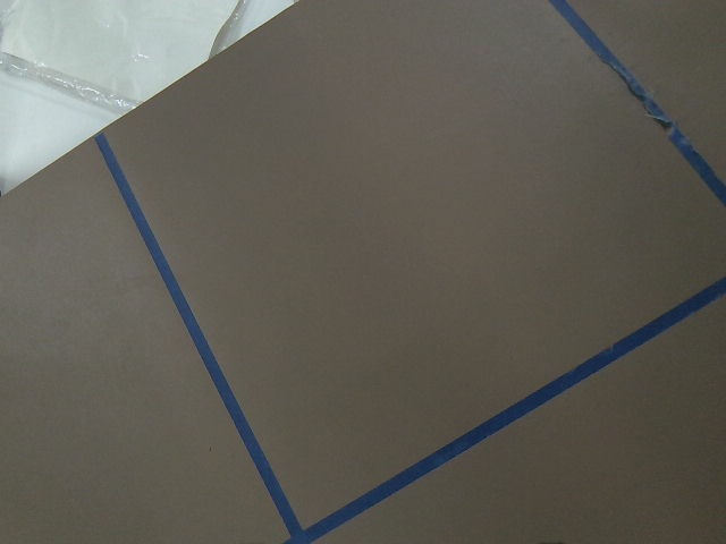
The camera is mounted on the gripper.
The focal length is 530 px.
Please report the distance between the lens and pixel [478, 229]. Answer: about 41.5 cm
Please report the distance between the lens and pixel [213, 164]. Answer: about 46.5 cm
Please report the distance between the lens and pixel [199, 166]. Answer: about 46.7 cm
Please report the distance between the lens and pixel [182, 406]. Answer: about 43.1 cm
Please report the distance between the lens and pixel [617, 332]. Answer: about 38.4 cm
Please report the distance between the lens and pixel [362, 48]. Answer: about 46.1 cm
